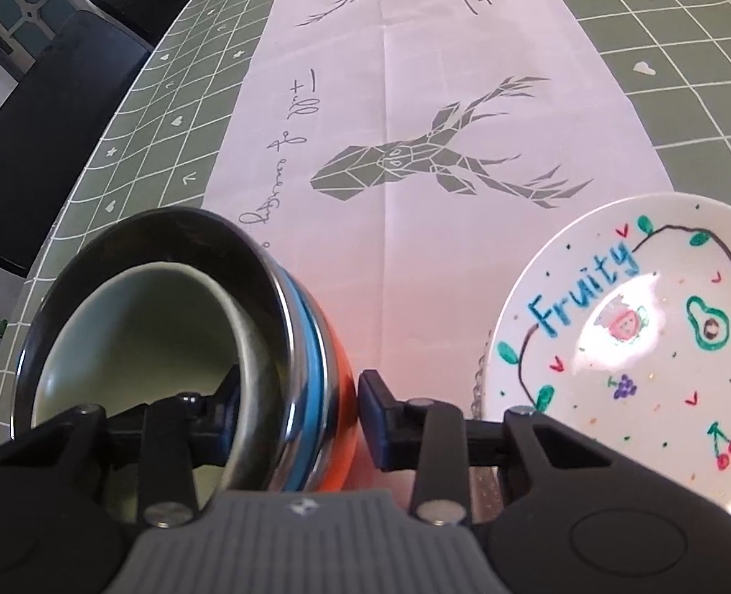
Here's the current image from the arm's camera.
Query: Determine whether point (598, 364) or point (577, 37) is closer to the camera.
Result: point (598, 364)
Query: Determine whether point (447, 241) or point (153, 358) is closer to the camera.
Result: point (153, 358)
Query: Determine whether point (646, 270) or point (151, 17) is closer to the camera.
Result: point (646, 270)
Query: Say the depth of point (107, 313). Report lengths in m. Number only.
Result: 0.139
Query: How distant is point (447, 241) from point (153, 358) (m)? Number only.
Result: 0.145
Query: I want to know how far point (646, 270) is from point (151, 17). Report lengths in m. Number only.
Result: 0.790
